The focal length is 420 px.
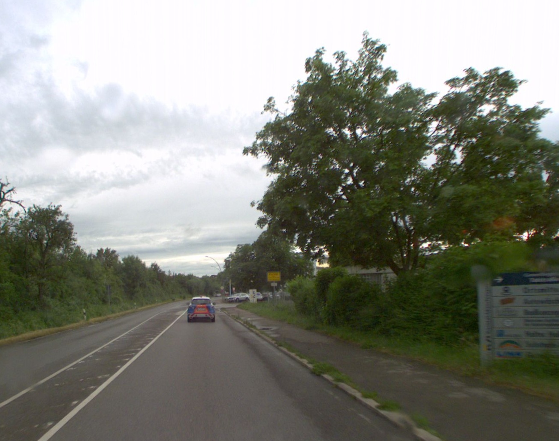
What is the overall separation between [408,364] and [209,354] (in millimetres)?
4783

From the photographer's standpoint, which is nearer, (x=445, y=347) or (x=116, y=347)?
(x=445, y=347)

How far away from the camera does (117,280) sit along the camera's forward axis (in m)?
60.9

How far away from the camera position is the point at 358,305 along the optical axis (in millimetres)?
16118

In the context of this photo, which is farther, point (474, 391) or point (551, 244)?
point (551, 244)

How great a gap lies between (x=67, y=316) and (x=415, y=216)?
86.4 feet

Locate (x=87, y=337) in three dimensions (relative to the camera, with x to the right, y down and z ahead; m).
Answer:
(-8.12, 4.80, 15.96)

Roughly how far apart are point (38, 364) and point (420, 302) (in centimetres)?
1013

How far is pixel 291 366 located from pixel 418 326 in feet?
14.5

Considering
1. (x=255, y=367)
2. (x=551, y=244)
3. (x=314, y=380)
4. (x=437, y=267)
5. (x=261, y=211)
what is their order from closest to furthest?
(x=314, y=380) → (x=255, y=367) → (x=437, y=267) → (x=261, y=211) → (x=551, y=244)

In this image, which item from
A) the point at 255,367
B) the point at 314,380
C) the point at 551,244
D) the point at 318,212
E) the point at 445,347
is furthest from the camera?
the point at 551,244

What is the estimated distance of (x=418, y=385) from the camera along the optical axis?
21.8 ft

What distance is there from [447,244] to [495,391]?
7.79 m

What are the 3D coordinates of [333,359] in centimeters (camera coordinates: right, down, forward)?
(117, 314, 954)

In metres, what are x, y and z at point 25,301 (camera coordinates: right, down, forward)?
(-16.86, 5.06, 24.69)

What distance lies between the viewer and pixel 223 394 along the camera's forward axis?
20.3 ft

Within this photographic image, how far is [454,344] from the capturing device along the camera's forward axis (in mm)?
9910

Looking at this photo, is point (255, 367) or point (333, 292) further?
point (333, 292)

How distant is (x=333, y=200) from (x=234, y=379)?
1111cm

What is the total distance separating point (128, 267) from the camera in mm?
65268

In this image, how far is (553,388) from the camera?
605 cm

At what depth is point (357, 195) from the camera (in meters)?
12.7

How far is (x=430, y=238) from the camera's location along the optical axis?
12947 millimetres
